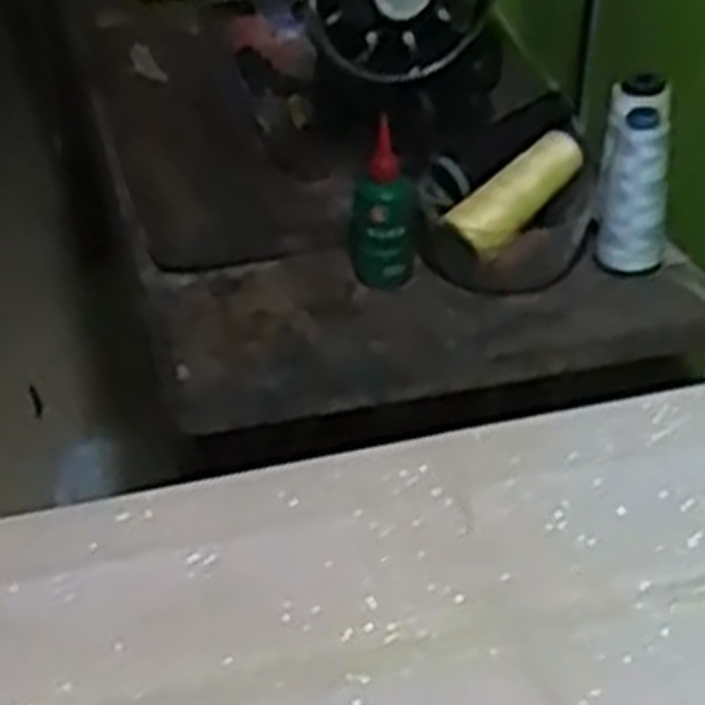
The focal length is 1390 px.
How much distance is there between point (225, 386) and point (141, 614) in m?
0.211

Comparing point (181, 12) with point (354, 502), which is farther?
point (181, 12)

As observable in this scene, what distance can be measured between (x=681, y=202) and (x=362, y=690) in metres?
0.532

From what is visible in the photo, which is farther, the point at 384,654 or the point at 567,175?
the point at 567,175

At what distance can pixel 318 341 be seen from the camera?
3.086 feet

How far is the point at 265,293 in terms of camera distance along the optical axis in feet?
3.211

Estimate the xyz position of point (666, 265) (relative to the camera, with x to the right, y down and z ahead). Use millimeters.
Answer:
(214, -59, 970)

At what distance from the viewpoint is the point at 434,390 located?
896 millimetres

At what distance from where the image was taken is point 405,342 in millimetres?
930

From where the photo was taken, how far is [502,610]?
0.718 metres

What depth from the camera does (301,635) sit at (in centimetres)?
70.6

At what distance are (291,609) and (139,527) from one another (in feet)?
0.348

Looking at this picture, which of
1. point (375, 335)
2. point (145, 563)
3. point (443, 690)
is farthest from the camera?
point (375, 335)

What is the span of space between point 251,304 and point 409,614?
1.045ft

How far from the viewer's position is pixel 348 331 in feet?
3.098

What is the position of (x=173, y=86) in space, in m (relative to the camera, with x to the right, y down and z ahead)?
(-0.153, -0.226, 1.198)

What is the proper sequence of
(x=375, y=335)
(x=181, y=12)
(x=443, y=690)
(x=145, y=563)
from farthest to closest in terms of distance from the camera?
(x=181, y=12), (x=375, y=335), (x=145, y=563), (x=443, y=690)

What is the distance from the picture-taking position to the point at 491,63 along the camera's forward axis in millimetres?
1033

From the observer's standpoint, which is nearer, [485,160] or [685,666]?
[685,666]

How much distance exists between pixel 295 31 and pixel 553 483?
1.965ft

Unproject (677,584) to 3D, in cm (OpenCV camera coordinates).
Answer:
(17.0, 12.1, 73.0)

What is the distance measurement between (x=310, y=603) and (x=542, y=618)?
0.394 feet

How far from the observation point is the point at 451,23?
0.997 meters
